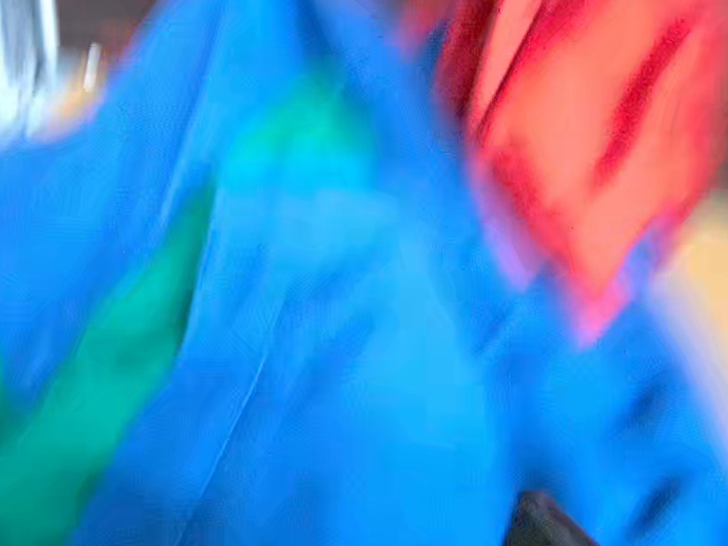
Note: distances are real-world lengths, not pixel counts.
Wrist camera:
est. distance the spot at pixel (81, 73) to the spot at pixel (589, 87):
385 millimetres
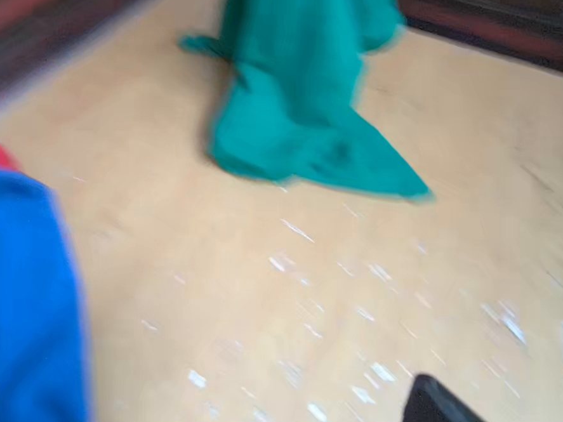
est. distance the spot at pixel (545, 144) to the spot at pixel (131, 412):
489 millimetres
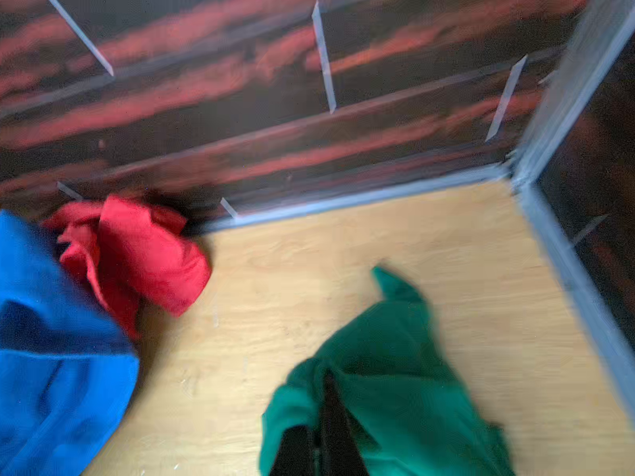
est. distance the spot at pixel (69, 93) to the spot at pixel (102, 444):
385 millimetres
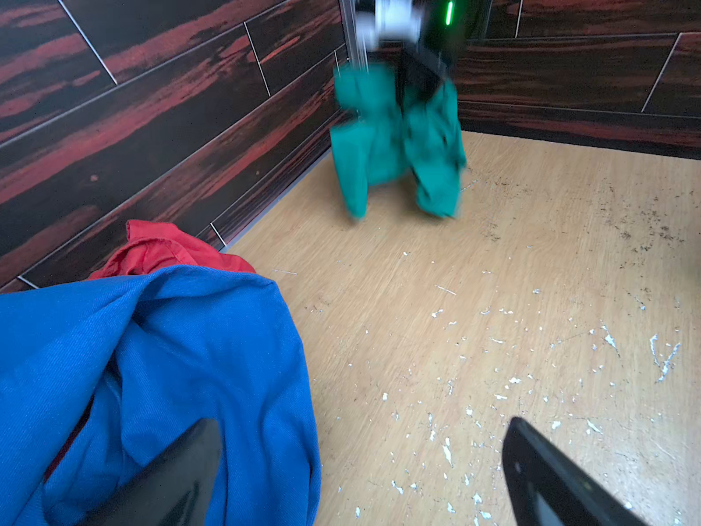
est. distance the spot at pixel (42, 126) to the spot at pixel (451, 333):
512 millimetres
